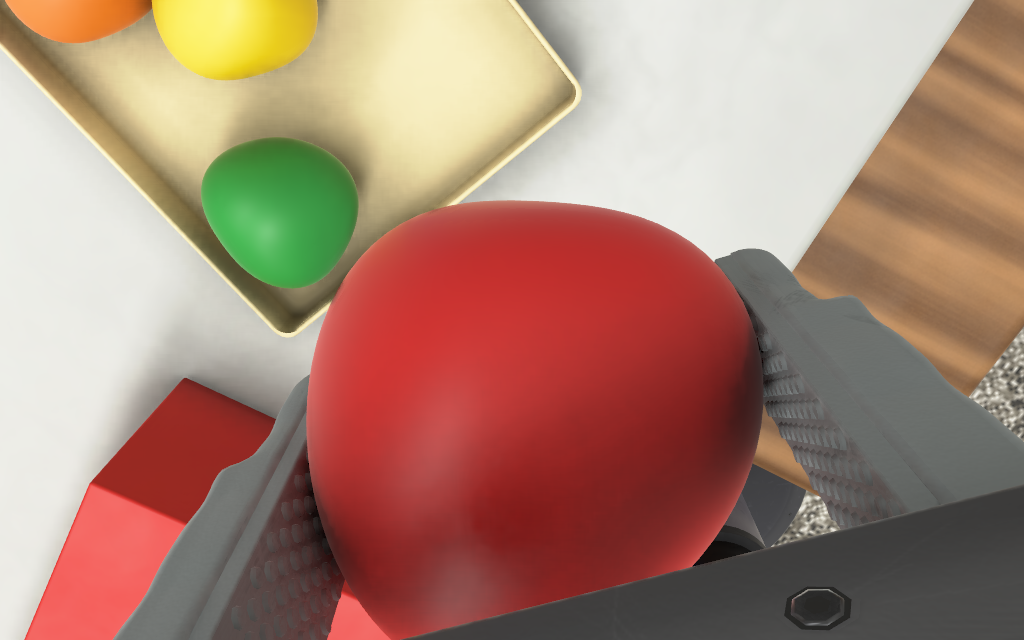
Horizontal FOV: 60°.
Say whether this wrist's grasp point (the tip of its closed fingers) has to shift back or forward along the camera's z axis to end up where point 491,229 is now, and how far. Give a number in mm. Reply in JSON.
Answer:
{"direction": "back", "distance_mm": 55}

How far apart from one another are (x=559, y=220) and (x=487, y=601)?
5.6 cm

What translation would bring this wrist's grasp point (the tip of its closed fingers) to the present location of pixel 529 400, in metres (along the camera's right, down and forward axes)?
(-0.004, 0.001, -0.071)

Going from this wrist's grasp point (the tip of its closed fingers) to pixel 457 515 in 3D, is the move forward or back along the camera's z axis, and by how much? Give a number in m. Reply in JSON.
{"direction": "back", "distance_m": 0.071}

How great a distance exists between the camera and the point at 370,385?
0.12m

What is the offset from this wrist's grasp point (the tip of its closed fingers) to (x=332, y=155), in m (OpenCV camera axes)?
(-0.102, -0.097, 0.285)

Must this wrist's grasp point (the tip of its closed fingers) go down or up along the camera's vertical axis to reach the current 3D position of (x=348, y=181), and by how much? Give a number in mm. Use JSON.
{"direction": "up", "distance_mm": 82}

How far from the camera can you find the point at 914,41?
479 millimetres

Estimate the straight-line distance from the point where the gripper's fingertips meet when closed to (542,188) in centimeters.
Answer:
33.5

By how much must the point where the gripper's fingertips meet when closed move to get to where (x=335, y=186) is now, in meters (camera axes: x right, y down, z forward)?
(-0.097, -0.078, 0.268)

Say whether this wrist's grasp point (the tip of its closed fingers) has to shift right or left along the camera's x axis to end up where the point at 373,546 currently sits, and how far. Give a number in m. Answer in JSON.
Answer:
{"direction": "left", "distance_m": 0.025}

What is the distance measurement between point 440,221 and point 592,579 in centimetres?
5.9

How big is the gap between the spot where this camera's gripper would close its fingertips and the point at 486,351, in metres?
0.07

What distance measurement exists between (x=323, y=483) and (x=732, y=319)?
0.07m

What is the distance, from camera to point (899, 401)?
0.11 meters

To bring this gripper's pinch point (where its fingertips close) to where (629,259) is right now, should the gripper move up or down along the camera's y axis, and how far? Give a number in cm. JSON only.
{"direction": "up", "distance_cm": 1.8}

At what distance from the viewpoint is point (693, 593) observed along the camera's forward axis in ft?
0.23

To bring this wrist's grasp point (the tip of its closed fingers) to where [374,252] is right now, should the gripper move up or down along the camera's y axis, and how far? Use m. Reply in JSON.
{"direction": "up", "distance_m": 0.020}

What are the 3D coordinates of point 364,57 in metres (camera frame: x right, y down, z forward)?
(-0.081, -0.144, 0.482)

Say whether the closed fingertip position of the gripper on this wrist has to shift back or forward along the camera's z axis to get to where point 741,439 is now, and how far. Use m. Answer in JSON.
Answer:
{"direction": "back", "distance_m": 0.049}
